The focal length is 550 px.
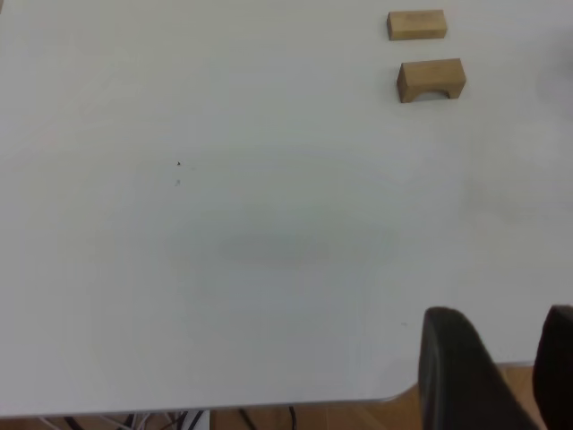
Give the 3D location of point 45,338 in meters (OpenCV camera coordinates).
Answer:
(-0.210, 0.099, 0.470)

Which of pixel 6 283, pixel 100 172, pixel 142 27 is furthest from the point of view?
pixel 142 27

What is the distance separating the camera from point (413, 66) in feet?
1.813

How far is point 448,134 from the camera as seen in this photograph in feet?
1.814

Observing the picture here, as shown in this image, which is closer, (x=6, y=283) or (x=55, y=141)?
(x=6, y=283)

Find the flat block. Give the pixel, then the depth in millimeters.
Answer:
(415,24), 589 millimeters

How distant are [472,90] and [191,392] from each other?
0.406 meters

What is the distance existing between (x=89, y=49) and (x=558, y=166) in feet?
1.642

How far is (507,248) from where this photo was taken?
1.646 feet

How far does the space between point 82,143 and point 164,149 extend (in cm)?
8.1

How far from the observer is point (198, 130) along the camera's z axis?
21.93 inches

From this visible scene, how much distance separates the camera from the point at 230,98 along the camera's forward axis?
57.4 centimetres

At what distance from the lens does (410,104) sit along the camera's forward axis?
1.866ft

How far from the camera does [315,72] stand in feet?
1.926

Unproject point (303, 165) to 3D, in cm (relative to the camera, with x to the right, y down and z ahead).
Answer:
(1.0, -5.6, 53.9)

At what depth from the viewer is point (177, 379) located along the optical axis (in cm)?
45.5

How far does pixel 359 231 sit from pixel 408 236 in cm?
4.5

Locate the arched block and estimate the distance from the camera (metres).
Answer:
[431,78], 0.546 metres

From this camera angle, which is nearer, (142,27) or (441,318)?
(441,318)
